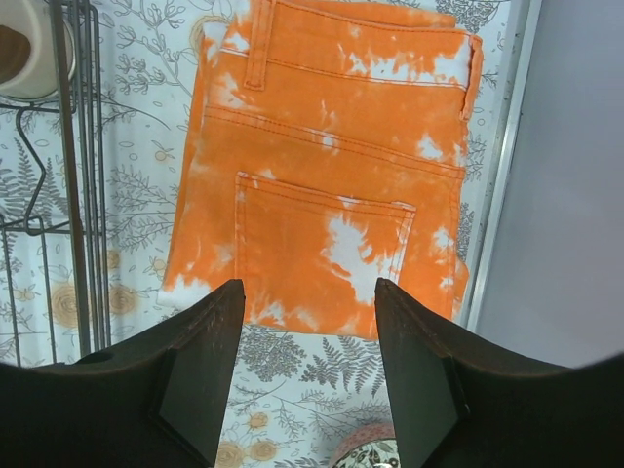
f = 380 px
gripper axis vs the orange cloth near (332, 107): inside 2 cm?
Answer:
Nope.
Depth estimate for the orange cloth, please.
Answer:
28.9 cm.
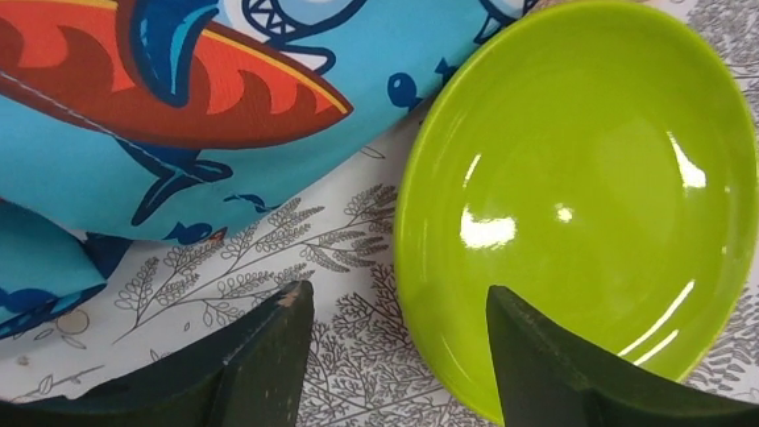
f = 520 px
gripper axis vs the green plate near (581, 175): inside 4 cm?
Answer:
Nope.
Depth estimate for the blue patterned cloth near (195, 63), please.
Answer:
10.9 cm.
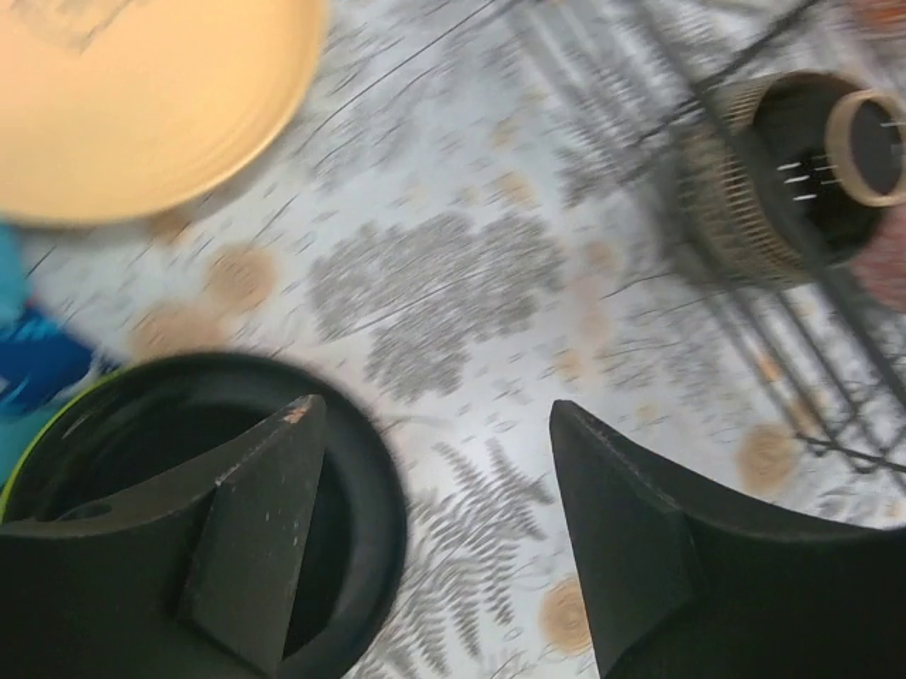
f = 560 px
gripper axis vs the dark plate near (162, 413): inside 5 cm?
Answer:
Nope.
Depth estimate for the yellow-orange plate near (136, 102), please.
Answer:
23.3 cm.
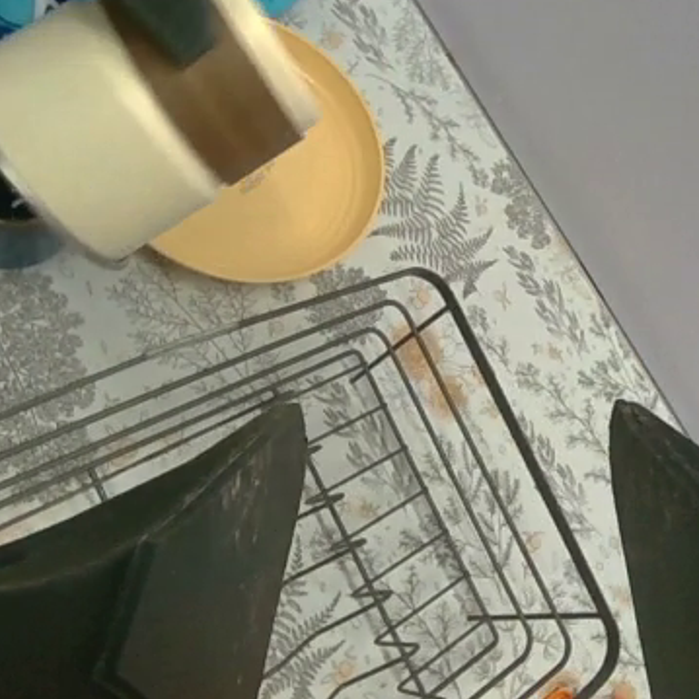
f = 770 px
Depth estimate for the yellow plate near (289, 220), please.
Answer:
51.7 cm.
